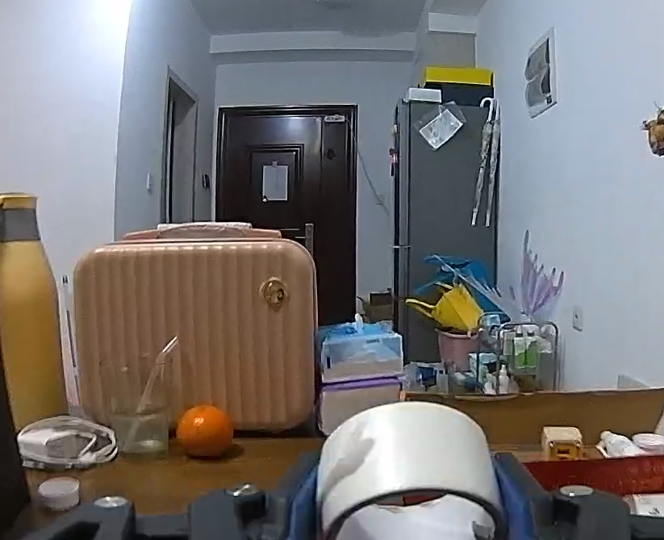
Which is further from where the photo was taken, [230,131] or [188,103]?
[230,131]

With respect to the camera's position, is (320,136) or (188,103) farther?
(320,136)

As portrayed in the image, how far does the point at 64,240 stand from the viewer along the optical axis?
2777mm

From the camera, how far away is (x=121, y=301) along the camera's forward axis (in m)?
0.687

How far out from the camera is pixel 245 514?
10.1 centimetres

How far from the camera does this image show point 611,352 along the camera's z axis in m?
1.750

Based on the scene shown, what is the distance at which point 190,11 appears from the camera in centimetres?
394.7

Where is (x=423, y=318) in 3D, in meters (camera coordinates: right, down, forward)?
(0.490, 0.260, 3.224)

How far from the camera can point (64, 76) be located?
108.79 inches

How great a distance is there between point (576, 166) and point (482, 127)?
1.232 m

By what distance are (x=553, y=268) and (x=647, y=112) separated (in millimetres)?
953

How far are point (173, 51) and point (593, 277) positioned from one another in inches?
116.32

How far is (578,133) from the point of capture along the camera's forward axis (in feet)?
6.697

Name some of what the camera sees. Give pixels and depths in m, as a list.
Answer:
- red cardboard box (649, 465): 0.404 m

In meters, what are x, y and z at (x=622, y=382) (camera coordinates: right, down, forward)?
(0.878, 0.335, 1.657)

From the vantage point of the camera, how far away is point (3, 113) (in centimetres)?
276.2

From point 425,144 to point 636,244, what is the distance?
178.7 centimetres

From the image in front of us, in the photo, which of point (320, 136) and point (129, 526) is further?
point (320, 136)
